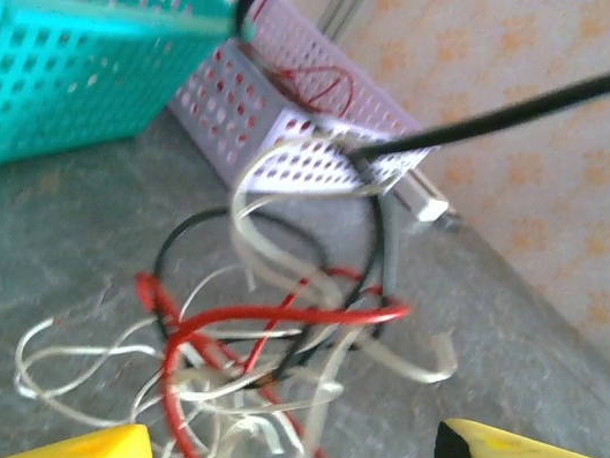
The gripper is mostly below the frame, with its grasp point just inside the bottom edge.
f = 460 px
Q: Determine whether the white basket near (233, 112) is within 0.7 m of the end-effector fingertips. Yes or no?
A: yes
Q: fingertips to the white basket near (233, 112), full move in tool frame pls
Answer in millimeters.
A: 43 left, 37 up and 277 forward
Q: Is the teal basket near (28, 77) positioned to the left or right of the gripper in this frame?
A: left
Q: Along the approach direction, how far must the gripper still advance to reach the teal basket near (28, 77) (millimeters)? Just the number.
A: 132
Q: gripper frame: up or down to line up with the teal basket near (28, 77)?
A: up
